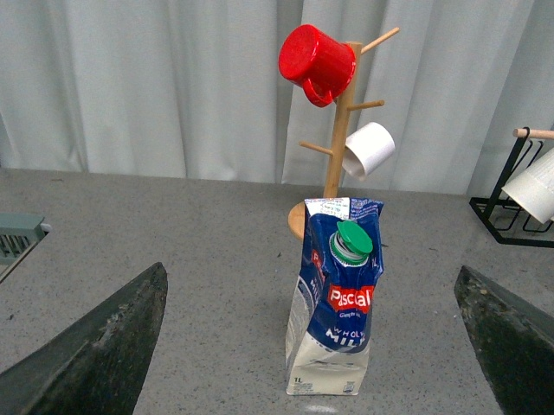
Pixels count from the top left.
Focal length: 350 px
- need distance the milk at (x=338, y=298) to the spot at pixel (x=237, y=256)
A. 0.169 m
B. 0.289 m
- B. 0.289 m
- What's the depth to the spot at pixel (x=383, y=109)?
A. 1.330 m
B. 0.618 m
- B. 0.618 m
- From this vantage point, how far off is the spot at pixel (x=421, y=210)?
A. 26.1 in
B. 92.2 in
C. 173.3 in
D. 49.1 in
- A. 26.1 in
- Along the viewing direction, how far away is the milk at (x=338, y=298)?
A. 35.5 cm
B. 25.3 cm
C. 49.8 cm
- B. 25.3 cm
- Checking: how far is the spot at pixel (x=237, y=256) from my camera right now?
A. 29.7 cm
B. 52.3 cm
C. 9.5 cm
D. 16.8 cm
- B. 52.3 cm
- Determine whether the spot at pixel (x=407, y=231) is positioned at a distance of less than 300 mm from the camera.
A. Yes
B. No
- B. No
